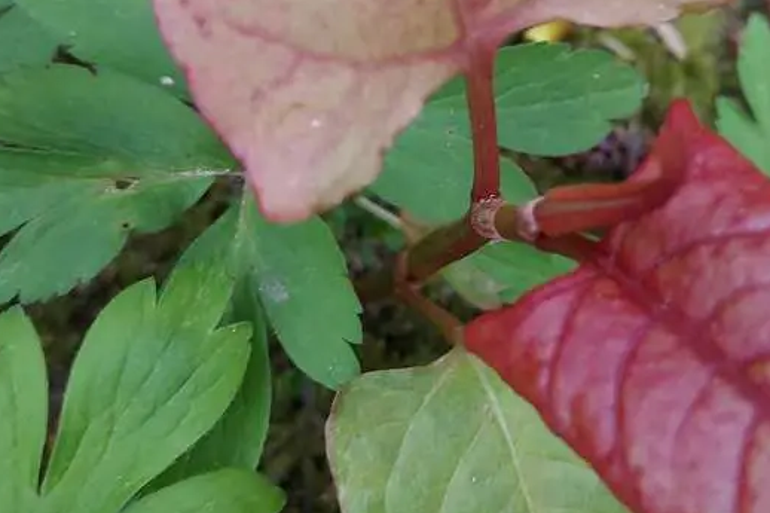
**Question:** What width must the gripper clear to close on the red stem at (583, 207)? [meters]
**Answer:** A grasp on the red stem at (583, 207) requires a jaw opening of about 0.004 m.

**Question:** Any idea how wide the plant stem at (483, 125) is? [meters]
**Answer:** The plant stem at (483, 125) measures 0.002 m across.

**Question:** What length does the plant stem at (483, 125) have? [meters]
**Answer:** The object referred to as the plant stem at (483, 125) is roughly 0.012 m long.

